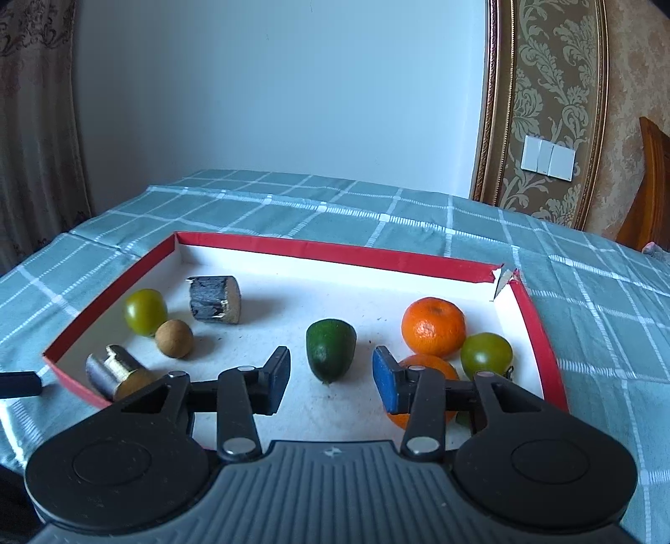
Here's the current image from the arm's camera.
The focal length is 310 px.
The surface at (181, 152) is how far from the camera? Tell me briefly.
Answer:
Depth: 75.8 cm.
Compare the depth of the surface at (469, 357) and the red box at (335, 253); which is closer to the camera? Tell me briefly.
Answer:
The surface at (469, 357) sits closer.
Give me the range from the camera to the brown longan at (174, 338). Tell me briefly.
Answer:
Looks like 17.6 cm.
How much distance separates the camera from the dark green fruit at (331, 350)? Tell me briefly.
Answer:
Its depth is about 17.4 cm.
